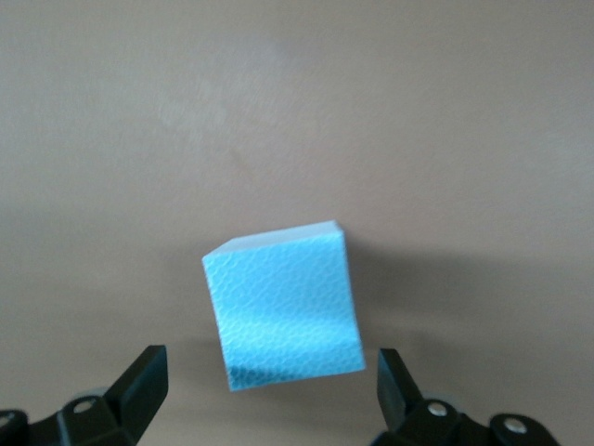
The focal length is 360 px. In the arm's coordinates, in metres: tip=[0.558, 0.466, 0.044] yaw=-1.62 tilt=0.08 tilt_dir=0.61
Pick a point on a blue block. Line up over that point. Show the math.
Blue block: pixel (283, 307)
Spot straight below the gripper: (275, 355)
Error right in the picture ≈ 0.005 m
Error up in the picture ≈ 0.026 m
Picture right, in the arm's axes = (cos(yaw), sin(yaw)) = (cos(-1.62), sin(-1.62)) = (-0.049, -0.999)
Picture up, in the arm's axes = (-sin(yaw), cos(yaw)) = (0.999, -0.049)
Move = error right × picture right + error up × picture up = 0.005 × (-0.049, -0.999) + 0.026 × (0.999, -0.049) = (0.026, -0.006) m
Goal = tip + move = (0.558, 0.466) + (0.026, -0.006) = (0.584, 0.460) m
Distance to move = √(0.026² + (-0.006)²) = 0.027 m
Already lined up (within 0.02 m)? 0.027 ≥ 0.02, so no
